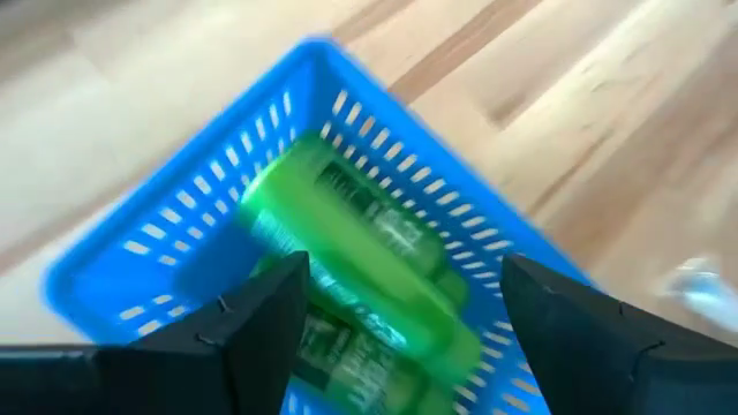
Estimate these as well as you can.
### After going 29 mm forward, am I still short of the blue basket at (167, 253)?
no

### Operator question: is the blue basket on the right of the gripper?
no

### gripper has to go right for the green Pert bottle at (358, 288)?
no

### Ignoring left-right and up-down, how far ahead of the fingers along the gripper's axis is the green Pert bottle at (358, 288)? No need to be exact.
approximately 17 mm

